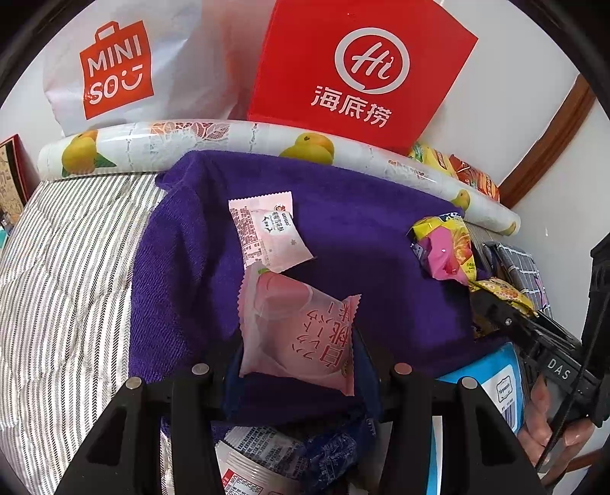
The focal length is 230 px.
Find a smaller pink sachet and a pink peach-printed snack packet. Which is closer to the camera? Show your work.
Smaller pink sachet: at (267, 232), depth ≈ 17.2 cm
Pink peach-printed snack packet: at (295, 335), depth ≈ 9.9 cm
Compare the depths: 9.9 < 17.2
Answer: pink peach-printed snack packet
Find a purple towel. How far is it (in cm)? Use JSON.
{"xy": [366, 229], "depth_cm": 23.3}
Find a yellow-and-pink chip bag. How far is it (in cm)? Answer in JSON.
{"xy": [444, 247], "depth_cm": 19.1}
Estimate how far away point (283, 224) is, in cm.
17.6
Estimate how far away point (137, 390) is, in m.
0.058
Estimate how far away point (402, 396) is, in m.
0.063
